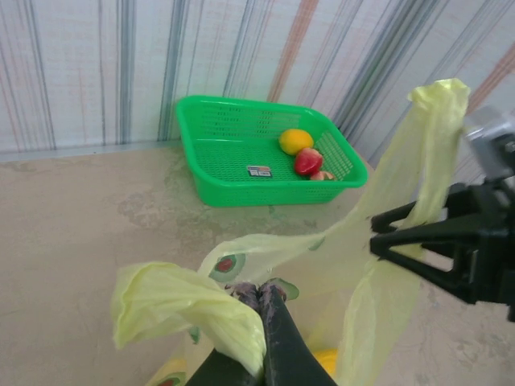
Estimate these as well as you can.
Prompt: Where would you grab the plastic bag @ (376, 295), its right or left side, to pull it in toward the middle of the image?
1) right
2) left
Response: 2

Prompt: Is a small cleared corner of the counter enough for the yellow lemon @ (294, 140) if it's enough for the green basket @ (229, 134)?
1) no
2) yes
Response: 2

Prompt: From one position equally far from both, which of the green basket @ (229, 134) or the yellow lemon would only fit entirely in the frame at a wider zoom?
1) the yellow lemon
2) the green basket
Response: 2

